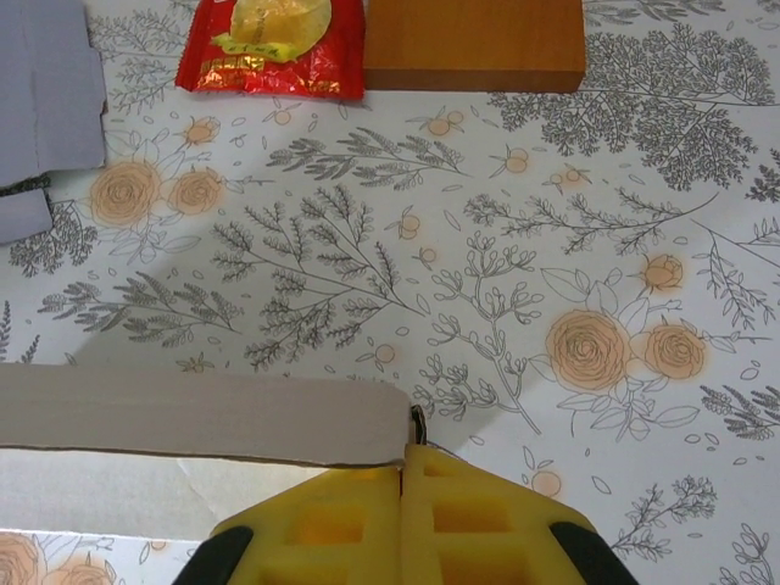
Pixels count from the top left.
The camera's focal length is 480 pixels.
[request] To crop away whatever lies beyond the red packet at x=273, y=46, on the side opposite the wooden block at x=473, y=43, which edge of the image would you trim, left or right?
[reply] left
[request] If a sheet were pulled sideways across the picture so it covered the wooden block at x=473, y=43 before the red packet at x=273, y=46, which side would it come from, left or right?
[reply] right
